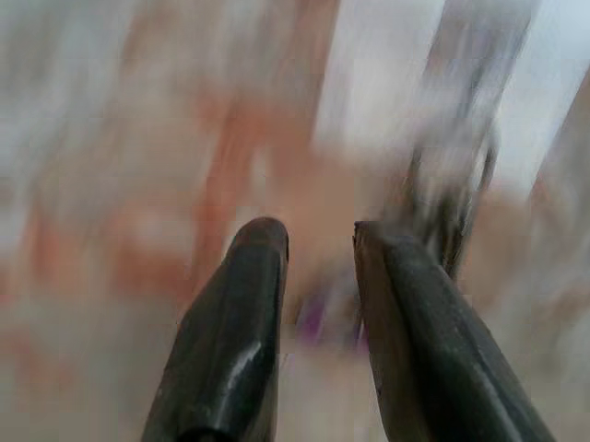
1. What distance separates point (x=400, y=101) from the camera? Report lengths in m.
Point (x=400, y=101) appears at a camera distance of 0.129 m.
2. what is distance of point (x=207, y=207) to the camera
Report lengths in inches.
From the viewpoint of this photo, point (x=207, y=207) is 5.3 in away.
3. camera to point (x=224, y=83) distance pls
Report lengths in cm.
Point (x=224, y=83) appears at a camera distance of 11.8 cm.
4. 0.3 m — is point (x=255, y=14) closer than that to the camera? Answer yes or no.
Yes
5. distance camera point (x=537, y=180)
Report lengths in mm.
The camera sees point (x=537, y=180) at a depth of 154 mm.
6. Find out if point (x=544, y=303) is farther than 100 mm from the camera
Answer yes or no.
Yes
